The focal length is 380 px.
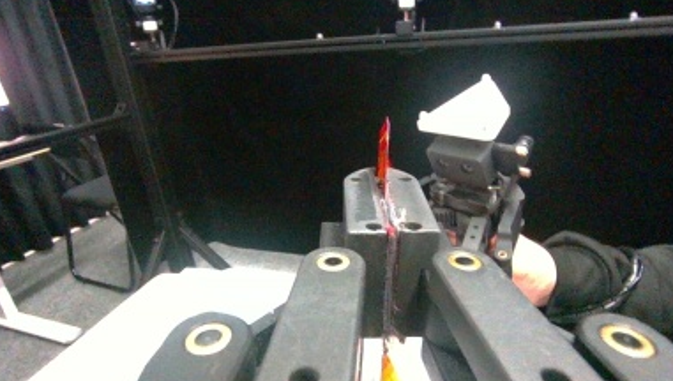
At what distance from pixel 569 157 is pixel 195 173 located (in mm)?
1350

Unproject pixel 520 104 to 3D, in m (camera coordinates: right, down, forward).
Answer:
(0.526, -0.246, 1.085)

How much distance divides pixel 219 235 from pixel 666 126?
61.68 inches

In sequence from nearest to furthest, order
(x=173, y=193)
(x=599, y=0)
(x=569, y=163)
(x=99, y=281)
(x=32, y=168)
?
(x=599, y=0) < (x=569, y=163) < (x=173, y=193) < (x=99, y=281) < (x=32, y=168)

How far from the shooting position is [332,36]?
1.204 metres

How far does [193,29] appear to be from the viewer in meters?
1.350

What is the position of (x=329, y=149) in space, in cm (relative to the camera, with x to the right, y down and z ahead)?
(-2.4, -14.3, 132.0)

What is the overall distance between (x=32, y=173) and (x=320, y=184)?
5.756 ft

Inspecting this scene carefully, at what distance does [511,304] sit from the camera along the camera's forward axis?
0.201 feet

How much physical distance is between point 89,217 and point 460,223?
270.1cm

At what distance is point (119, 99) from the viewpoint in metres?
1.323

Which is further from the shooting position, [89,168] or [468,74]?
[89,168]

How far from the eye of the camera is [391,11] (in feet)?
3.695

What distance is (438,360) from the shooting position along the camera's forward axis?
75mm

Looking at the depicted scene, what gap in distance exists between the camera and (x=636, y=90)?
38.86 inches

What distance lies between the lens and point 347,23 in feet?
3.861

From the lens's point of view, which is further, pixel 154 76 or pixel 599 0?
pixel 154 76
